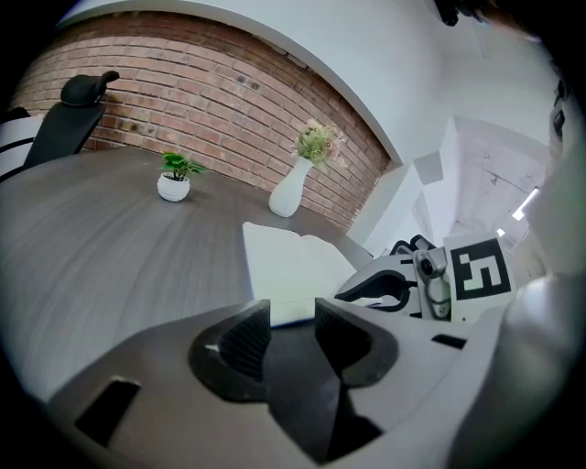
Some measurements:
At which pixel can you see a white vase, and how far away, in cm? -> (291, 191), 44.0 cm
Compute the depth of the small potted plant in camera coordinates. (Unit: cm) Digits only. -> 20.3
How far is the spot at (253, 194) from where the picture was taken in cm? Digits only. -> 53.8
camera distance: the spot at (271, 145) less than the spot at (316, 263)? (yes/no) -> no
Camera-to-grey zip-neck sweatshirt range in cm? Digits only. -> not found
